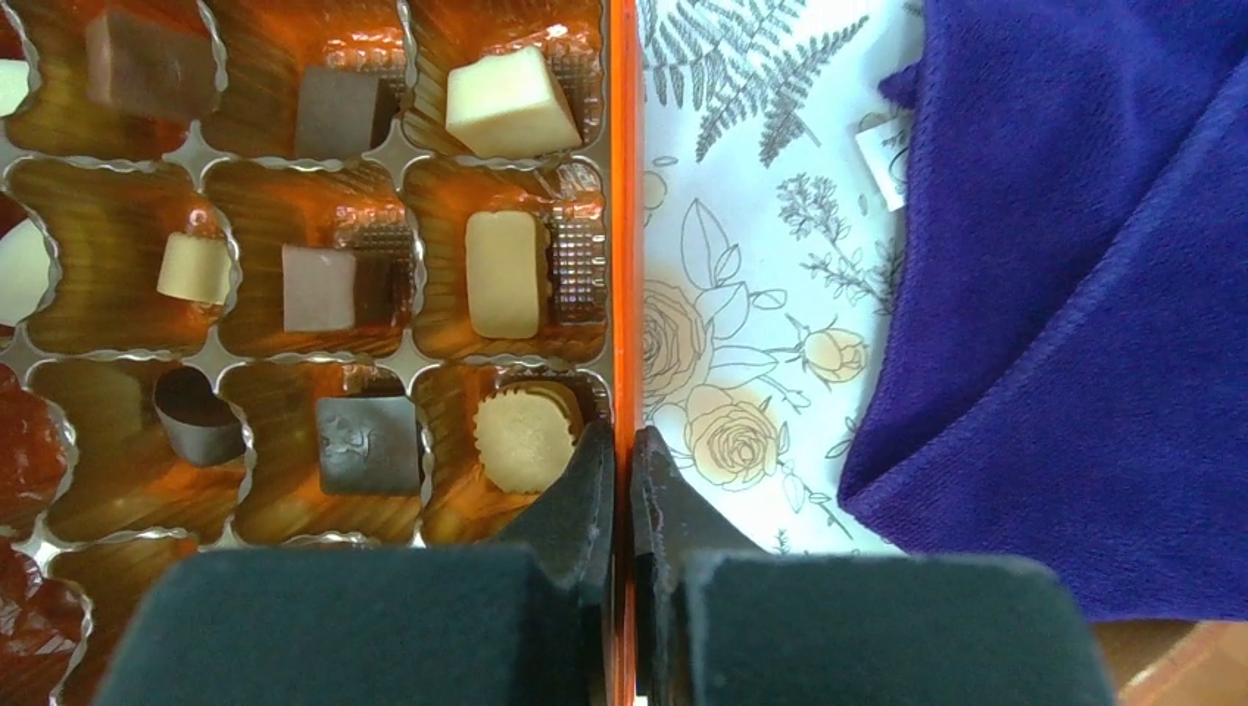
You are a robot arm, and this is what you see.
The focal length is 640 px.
Please work out how wide the cream block @ column 508, row 116 is.
1: 10.3 centimetres
2: 19.5 centimetres
3: 2.8 centimetres
4: 5.4 centimetres

3

